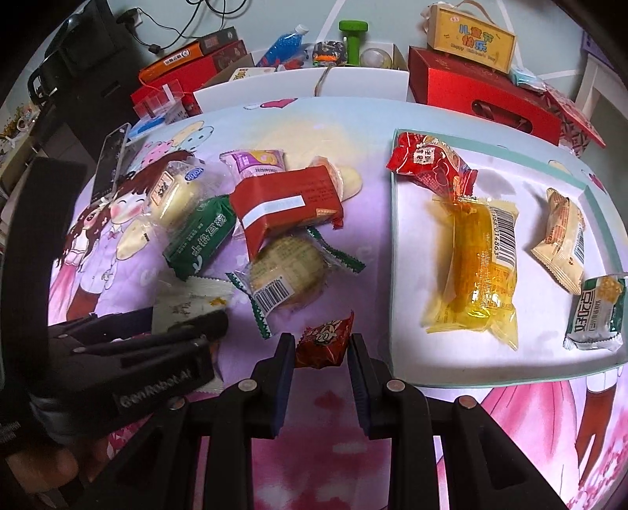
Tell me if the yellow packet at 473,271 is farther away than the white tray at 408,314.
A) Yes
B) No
B) No
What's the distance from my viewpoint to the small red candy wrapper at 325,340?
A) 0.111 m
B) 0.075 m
A) 0.111 m
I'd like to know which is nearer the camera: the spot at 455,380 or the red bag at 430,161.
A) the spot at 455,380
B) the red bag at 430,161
A) the spot at 455,380
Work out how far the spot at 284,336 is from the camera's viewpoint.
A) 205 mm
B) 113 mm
B) 113 mm
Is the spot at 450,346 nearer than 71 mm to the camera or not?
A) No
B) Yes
A) No
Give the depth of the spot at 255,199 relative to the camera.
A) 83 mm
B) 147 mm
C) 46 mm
B) 147 mm
